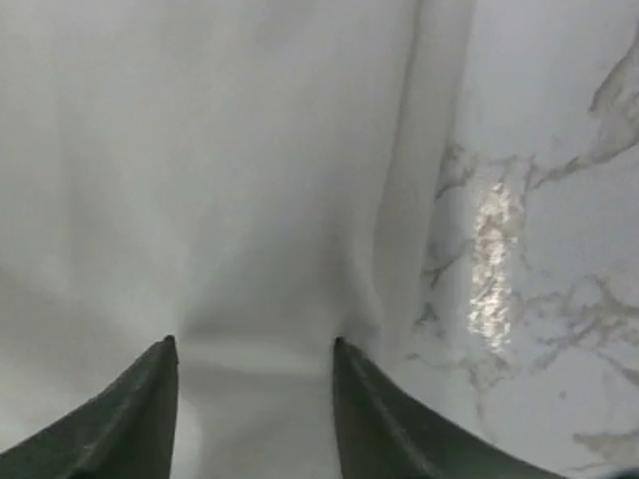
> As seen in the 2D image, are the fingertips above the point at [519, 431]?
Yes
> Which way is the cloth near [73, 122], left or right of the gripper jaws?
Left
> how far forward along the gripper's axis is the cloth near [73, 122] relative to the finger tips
5.1 cm
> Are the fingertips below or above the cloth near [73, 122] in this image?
Below
